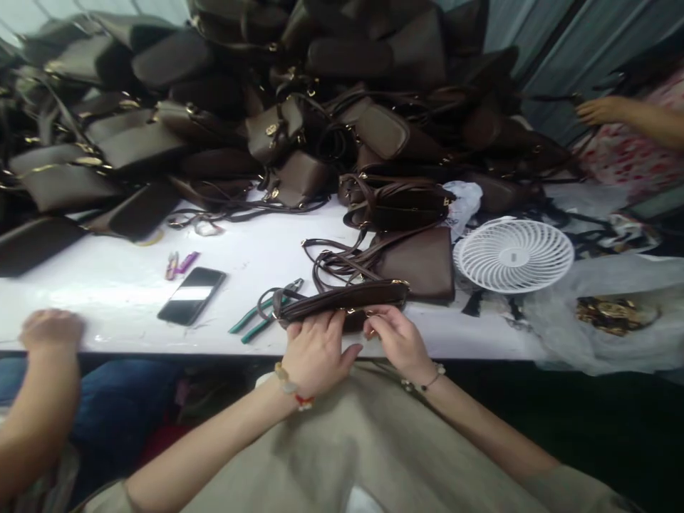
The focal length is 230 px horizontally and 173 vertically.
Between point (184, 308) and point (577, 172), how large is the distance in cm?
115.2

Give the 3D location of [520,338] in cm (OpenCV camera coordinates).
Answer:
(33.7, 20.6, 44.0)

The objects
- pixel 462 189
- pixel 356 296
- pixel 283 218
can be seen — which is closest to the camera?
pixel 356 296

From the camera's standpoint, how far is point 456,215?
550mm

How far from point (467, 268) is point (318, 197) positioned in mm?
441

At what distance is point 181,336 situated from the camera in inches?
17.58

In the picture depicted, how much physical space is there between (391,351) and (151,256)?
625 mm

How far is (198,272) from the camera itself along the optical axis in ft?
1.700

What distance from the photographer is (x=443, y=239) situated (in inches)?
18.69

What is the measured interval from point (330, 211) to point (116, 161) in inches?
22.22

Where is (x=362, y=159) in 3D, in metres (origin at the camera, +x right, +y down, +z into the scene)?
(0.050, -0.310, 0.545)

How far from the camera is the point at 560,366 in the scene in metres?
0.402

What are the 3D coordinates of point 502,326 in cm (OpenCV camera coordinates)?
(31.5, 18.3, 45.5)

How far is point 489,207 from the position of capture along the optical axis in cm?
54.9

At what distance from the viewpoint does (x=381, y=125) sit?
0.492 meters

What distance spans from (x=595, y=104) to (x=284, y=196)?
32.42 inches

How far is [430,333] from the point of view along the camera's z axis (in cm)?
44.3

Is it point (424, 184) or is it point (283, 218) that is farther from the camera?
point (283, 218)

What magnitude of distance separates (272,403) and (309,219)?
51.1 cm

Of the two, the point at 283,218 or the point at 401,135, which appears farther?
the point at 283,218

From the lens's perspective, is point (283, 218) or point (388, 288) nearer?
point (388, 288)

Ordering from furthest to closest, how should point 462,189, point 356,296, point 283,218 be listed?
point 283,218
point 462,189
point 356,296

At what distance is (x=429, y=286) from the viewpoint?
0.429 m
